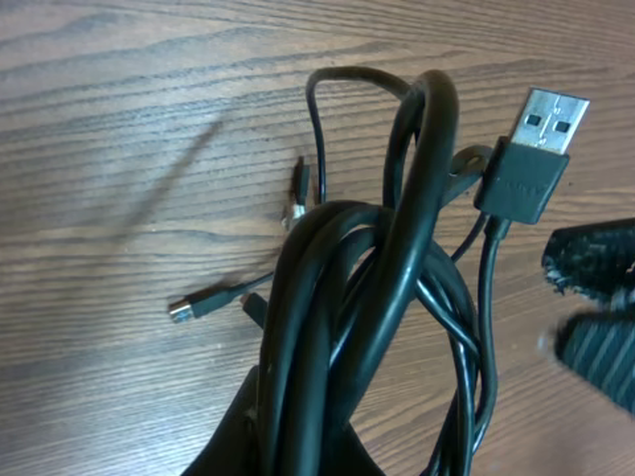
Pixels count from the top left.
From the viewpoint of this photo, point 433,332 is 36.6 cm away.
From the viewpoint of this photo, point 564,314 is 44.2 cm away.
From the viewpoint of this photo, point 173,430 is 27.3 cm away.
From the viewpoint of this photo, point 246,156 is 27.6 cm away.
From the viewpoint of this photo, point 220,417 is 28.7 cm away.
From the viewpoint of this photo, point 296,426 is 6.2 cm away.
